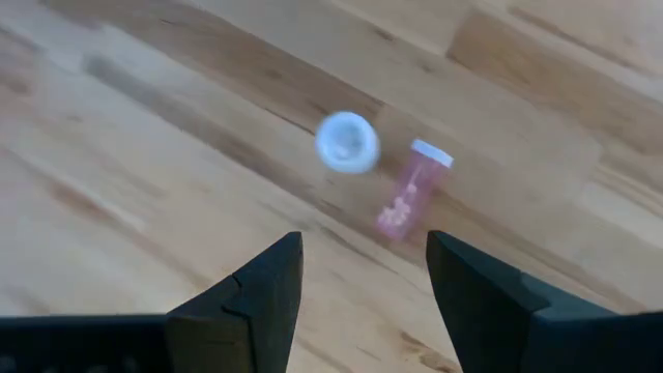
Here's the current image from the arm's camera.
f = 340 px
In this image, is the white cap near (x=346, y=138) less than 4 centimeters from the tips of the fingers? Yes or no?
no
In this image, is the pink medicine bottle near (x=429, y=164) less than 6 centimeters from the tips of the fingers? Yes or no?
no
